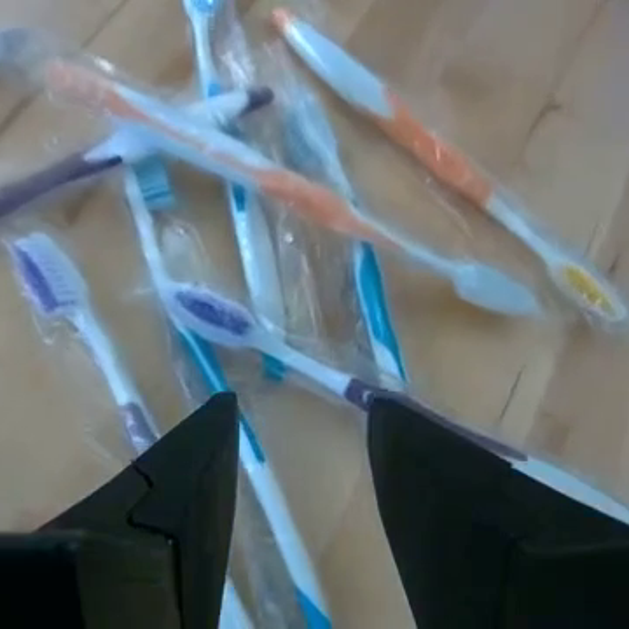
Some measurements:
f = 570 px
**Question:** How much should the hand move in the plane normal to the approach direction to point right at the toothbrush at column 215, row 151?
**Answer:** To center the toothbrush at column 215, row 151 on the tool axis, the gripper moves 0.023 m to the left and 0.043 m up.

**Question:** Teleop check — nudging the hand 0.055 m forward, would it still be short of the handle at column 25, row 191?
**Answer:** yes

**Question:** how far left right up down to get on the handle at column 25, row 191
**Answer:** Just 0.090 m to the left and 0.030 m up.

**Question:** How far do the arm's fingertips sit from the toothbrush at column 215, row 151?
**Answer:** The gap is 0.118 m.

